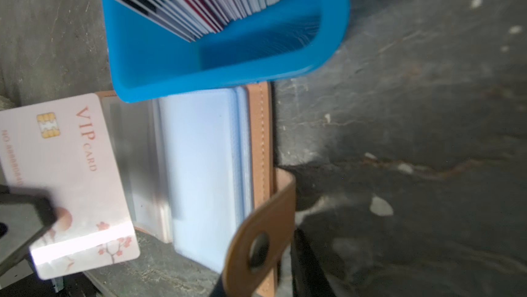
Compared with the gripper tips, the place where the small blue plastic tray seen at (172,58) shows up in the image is higher.
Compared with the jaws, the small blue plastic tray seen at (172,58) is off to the left.
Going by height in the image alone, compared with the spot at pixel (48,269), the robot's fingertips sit higher.
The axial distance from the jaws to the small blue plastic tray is 4.4 cm.
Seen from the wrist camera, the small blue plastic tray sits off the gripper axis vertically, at 6.8 cm up.
